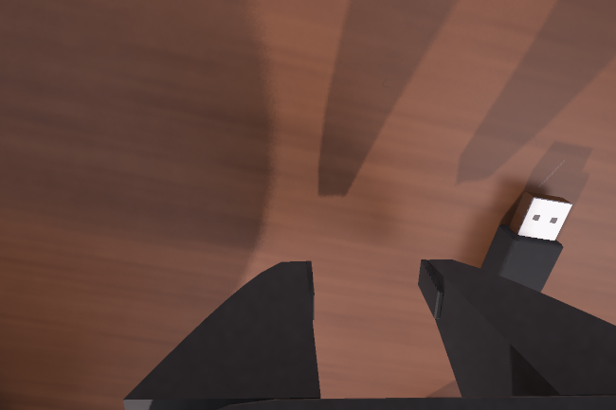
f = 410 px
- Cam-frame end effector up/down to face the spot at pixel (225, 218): Up.
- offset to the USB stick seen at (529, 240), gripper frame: Right: 4.6 centimeters, then up: 0.7 centimeters, then forward: 0.4 centimeters.
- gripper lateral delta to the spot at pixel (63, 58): Left: 7.6 centimeters.
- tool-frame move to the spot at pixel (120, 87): Left: 6.3 centimeters, then up: 4.9 centimeters, then forward: 0.9 centimeters.
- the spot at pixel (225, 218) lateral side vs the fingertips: Left.
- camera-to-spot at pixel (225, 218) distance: 11.8 centimeters.
